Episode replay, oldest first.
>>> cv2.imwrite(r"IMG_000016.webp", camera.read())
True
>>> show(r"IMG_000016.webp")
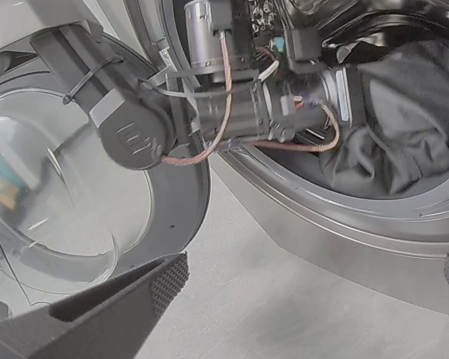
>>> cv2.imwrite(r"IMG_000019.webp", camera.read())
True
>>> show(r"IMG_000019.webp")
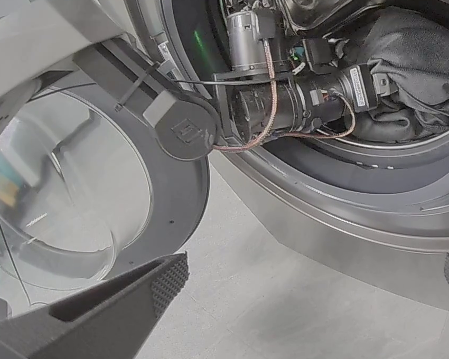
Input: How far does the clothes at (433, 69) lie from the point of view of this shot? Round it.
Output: 21 cm
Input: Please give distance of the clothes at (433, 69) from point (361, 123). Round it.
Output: 11 cm
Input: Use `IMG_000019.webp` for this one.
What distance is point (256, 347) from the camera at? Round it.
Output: 56 cm
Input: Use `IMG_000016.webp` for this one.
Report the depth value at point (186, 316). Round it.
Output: 73 cm
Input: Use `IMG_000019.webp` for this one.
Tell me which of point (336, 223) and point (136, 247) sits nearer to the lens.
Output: Point (336, 223)
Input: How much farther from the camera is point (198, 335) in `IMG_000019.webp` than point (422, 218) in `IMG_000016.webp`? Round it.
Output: 45 cm
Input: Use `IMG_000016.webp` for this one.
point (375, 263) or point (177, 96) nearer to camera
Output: Point (177, 96)
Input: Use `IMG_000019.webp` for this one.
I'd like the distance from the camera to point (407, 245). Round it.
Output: 27 cm
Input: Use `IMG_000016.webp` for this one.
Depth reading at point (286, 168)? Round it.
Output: 35 cm
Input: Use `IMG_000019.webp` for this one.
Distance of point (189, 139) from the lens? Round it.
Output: 24 cm
